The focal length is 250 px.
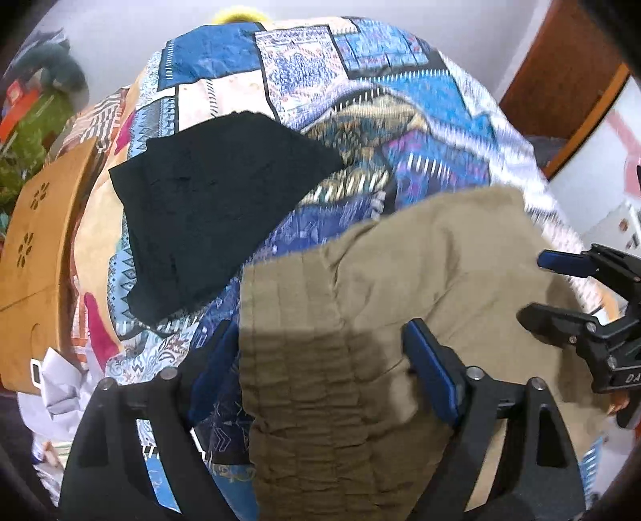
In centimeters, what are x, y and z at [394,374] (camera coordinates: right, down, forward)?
(3.2, 5.1, 9.7)

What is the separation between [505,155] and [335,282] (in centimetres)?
46.5

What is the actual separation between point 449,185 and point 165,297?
294mm

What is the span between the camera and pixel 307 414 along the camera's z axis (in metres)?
0.090

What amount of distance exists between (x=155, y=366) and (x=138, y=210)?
18.3 cm

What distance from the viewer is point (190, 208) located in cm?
24.4

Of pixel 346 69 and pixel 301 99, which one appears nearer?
pixel 301 99

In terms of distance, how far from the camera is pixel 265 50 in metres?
0.350

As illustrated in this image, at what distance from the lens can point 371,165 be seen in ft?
0.672

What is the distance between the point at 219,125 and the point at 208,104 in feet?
0.240

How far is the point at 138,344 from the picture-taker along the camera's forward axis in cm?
18.1

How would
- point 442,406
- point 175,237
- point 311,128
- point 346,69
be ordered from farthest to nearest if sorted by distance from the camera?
point 346,69 → point 311,128 → point 175,237 → point 442,406

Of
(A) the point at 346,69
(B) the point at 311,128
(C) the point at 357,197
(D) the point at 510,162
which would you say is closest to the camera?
(C) the point at 357,197

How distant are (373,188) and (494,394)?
16.7 centimetres

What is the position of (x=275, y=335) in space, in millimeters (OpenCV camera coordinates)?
(-23, 37, 114)

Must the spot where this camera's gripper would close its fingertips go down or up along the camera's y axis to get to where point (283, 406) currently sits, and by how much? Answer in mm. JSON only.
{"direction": "down", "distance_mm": 30}

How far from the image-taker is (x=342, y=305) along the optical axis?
120 millimetres

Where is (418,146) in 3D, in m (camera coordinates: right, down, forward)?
(0.089, -0.103, 0.199)

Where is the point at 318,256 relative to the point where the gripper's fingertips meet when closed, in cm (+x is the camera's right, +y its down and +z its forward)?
(-0.2, -3.6, 1.1)

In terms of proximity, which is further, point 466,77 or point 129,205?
point 466,77

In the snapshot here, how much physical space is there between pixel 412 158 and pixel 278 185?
0.138 meters

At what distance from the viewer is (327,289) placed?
4.99 inches

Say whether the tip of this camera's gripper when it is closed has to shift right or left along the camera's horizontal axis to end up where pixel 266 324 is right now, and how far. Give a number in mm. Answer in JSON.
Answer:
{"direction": "left", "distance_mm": 28}

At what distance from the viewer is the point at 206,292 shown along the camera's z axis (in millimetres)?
207

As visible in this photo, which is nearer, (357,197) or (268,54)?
(357,197)

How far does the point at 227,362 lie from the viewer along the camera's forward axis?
0.094 m

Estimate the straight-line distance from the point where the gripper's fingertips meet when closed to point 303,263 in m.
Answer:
0.035
